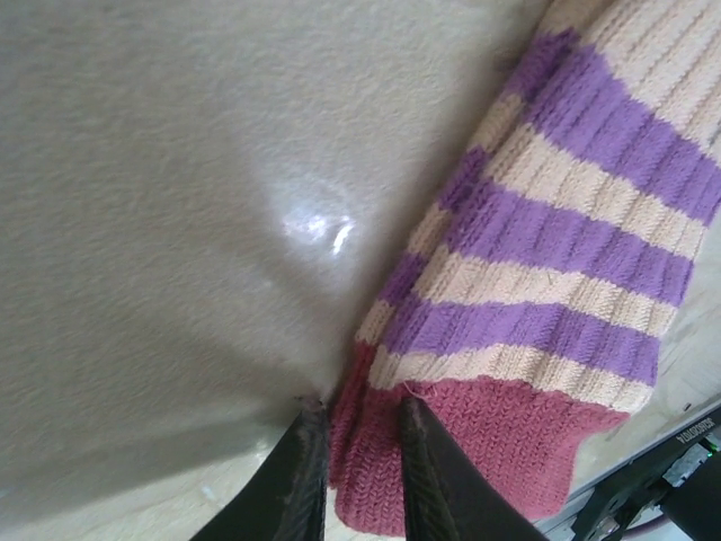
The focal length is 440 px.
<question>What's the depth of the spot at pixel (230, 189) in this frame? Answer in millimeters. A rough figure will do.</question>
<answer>61</answer>
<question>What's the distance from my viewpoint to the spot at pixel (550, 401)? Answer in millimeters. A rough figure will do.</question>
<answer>108</answer>
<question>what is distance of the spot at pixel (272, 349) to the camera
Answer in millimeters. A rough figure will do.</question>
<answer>80</answer>
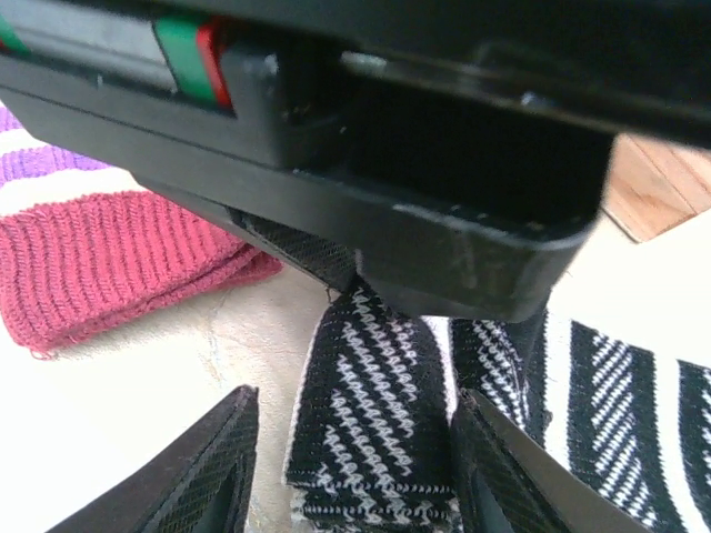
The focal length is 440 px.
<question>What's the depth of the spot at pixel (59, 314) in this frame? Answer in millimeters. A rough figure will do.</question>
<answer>110</answer>
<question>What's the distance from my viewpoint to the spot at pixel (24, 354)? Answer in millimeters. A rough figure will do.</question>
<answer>117</answer>
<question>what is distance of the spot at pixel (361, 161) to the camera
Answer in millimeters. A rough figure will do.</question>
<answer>43</answer>
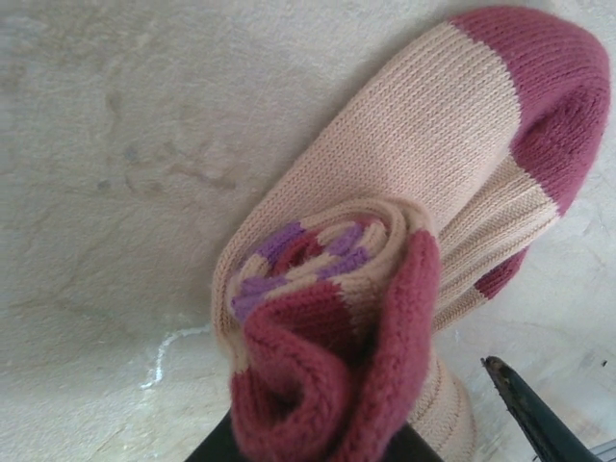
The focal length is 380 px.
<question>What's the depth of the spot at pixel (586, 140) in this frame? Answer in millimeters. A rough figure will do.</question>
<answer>100</answer>
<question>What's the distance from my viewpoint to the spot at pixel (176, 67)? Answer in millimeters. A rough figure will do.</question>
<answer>72</answer>
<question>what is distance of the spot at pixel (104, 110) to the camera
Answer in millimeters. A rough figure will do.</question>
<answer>70</answer>
